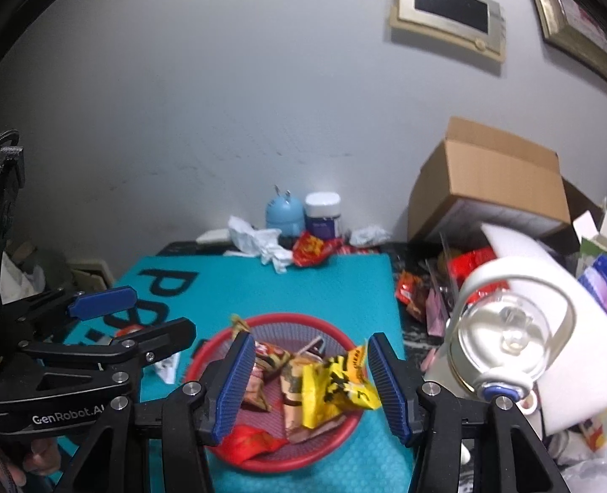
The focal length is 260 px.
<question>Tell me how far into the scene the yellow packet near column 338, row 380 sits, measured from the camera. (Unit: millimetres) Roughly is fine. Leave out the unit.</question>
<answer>174</answer>
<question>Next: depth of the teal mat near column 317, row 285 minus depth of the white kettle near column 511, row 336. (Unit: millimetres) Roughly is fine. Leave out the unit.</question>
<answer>301</answer>
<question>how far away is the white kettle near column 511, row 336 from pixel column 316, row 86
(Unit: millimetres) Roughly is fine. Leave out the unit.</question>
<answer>494</answer>
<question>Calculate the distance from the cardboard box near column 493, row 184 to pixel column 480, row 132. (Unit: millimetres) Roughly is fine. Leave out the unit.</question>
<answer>80</answer>
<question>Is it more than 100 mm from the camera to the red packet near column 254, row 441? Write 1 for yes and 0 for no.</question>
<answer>1</answer>
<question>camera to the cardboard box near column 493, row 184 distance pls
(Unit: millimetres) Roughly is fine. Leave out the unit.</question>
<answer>266</answer>
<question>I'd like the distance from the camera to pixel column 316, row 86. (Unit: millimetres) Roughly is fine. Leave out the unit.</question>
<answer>433</answer>
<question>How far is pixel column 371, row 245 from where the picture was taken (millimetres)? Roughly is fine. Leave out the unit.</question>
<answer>499</answer>
